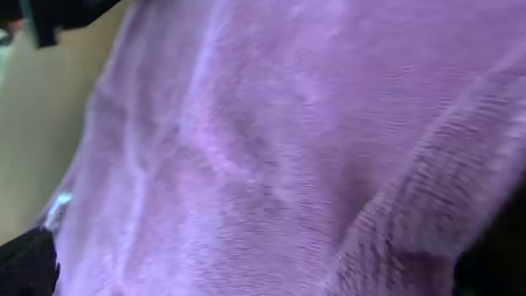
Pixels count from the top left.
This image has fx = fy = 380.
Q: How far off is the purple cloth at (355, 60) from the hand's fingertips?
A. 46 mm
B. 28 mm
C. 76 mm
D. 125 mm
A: C. 76 mm
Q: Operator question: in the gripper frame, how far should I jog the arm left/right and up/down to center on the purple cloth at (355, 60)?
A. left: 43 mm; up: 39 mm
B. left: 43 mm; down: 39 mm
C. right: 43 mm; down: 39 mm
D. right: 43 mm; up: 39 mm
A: D. right: 43 mm; up: 39 mm
